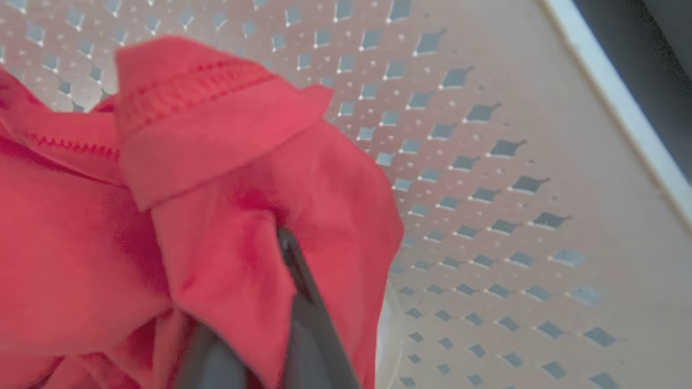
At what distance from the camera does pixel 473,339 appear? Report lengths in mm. 167 millimeters.
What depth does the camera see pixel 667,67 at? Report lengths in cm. 32.0 centimeters.
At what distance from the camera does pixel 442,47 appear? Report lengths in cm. 12.1 centimeters.
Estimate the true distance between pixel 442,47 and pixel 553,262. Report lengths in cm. 7.2 centimeters.
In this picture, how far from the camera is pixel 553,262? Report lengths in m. 0.135 meters.
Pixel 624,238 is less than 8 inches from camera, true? Yes.
